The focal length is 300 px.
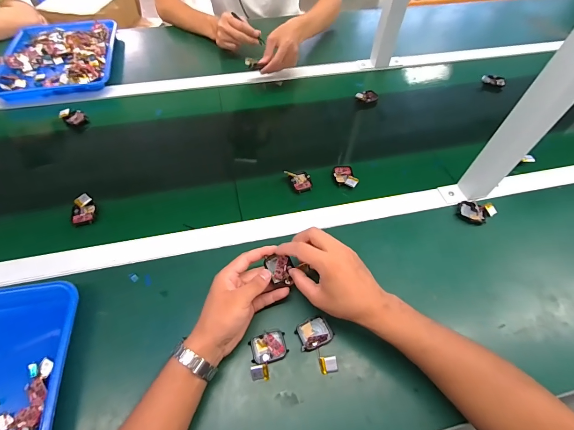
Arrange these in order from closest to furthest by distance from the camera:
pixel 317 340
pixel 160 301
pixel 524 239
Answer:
pixel 317 340 → pixel 160 301 → pixel 524 239

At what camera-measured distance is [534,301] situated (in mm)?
446

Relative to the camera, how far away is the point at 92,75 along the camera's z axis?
68.1 cm

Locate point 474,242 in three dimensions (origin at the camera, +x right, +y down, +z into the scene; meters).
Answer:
(0.308, 0.045, 0.499)

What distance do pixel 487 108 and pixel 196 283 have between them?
786 mm

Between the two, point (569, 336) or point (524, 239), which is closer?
point (569, 336)

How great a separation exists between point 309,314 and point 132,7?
94.15 inches

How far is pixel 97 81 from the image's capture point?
67.1 centimetres

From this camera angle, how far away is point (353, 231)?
51.4cm

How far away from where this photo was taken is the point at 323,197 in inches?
21.63

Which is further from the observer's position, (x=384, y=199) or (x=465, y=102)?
(x=465, y=102)

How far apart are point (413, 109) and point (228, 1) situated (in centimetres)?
63.2

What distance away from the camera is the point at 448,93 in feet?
2.496

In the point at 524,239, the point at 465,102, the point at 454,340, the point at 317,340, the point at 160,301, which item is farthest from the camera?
the point at 465,102

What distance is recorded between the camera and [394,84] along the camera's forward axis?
2.559 ft

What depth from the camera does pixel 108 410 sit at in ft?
1.180

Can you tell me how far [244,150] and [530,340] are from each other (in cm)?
96.4

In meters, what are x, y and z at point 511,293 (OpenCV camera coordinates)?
(0.338, 0.118, 0.457)

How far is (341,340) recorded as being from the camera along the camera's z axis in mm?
407

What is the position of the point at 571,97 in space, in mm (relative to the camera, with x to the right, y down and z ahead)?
(348, -144, 372)

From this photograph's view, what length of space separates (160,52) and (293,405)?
0.888 metres

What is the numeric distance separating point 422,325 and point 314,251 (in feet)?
0.488

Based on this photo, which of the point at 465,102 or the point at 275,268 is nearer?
the point at 275,268
